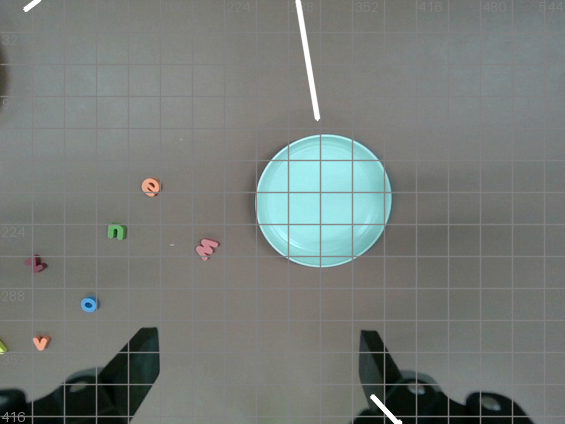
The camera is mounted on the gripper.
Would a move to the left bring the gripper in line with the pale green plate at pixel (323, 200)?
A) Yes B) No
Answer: B
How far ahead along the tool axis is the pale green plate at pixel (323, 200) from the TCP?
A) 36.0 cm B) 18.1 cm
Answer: A
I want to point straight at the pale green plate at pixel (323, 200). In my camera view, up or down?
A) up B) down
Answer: A
